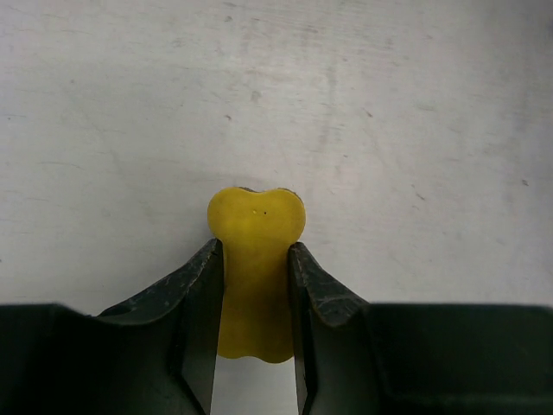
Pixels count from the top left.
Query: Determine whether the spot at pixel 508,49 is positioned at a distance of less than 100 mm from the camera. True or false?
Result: false
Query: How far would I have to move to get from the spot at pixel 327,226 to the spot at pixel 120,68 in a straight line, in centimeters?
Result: About 14 cm apart.
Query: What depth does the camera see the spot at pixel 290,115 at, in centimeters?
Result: 19 cm or so.
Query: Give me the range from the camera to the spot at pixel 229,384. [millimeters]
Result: It's 177 mm away.
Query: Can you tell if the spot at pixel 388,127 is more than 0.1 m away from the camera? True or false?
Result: true
